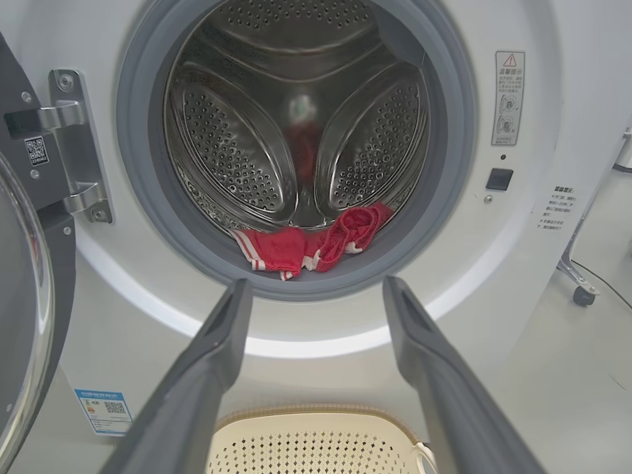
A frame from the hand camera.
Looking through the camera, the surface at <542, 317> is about 929 mm away.
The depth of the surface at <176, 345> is 370 mm.
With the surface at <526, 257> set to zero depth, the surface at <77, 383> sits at 70 mm.
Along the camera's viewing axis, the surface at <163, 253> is 329 mm out.
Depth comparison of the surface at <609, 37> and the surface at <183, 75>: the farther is the surface at <183, 75>.
